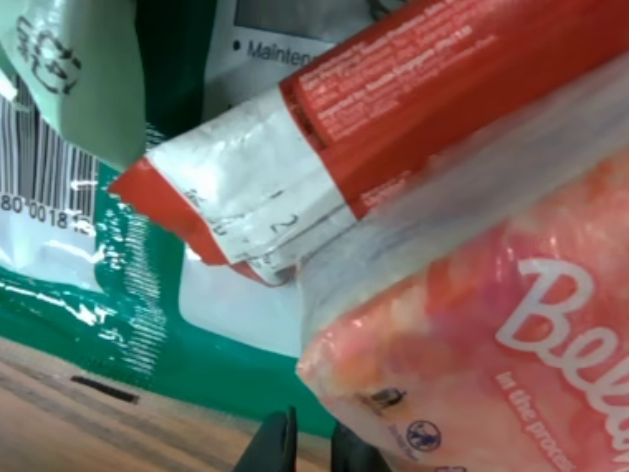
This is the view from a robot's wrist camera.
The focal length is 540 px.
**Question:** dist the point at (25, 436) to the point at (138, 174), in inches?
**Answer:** 4.3 inches

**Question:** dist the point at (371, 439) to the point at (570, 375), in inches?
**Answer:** 1.0 inches

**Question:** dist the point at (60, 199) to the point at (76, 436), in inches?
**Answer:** 2.9 inches

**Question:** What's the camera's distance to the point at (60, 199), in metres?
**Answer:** 0.111 metres

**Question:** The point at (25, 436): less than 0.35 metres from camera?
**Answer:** yep

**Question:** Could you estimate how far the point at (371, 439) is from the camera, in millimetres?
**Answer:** 70 millimetres

